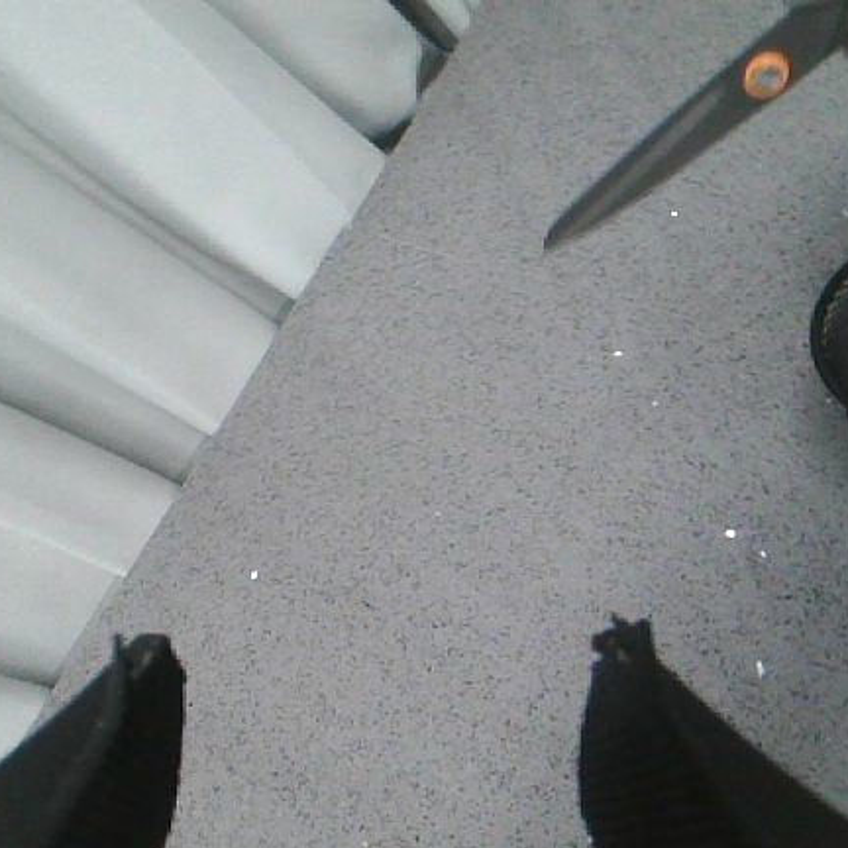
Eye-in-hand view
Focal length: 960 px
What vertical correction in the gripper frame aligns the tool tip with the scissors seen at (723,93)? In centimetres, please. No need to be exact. 7 cm up.
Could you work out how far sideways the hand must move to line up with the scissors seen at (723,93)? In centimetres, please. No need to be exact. 9 cm to the right.
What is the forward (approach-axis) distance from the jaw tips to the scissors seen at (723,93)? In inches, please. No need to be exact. 6 in.
